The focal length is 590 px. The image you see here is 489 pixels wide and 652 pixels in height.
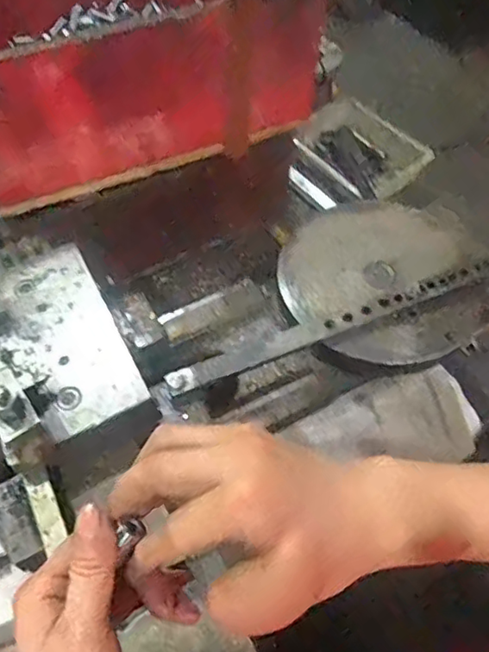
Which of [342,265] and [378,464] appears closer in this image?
[378,464]

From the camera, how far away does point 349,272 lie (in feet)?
1.863

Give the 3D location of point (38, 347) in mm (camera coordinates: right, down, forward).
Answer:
(-167, 17, 467)

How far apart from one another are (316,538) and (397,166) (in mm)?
707

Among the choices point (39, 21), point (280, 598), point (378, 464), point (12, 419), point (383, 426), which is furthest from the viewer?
point (39, 21)

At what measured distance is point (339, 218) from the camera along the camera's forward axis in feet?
1.985

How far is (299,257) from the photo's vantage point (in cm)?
57.3

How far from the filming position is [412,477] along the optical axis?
29.5 centimetres

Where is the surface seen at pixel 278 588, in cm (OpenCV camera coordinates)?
(1.4, 11.2, 25.0)

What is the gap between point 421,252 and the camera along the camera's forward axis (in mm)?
579

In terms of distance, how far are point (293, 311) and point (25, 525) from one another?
0.291 metres

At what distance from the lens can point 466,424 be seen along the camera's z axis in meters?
0.627

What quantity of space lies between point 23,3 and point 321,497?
68.6cm

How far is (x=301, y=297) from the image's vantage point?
0.552 metres

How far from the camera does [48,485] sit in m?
0.428

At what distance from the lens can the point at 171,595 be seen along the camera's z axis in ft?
0.970

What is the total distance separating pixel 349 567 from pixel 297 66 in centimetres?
48.6

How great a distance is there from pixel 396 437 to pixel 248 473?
0.379 meters

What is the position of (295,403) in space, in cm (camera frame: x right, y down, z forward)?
(4.4, 6.8, 51.9)

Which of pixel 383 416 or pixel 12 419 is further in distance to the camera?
pixel 383 416

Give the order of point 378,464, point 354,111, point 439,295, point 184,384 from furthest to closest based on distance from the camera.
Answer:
point 354,111
point 439,295
point 184,384
point 378,464

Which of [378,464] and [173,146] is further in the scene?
[173,146]

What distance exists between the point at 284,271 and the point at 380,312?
9.9cm
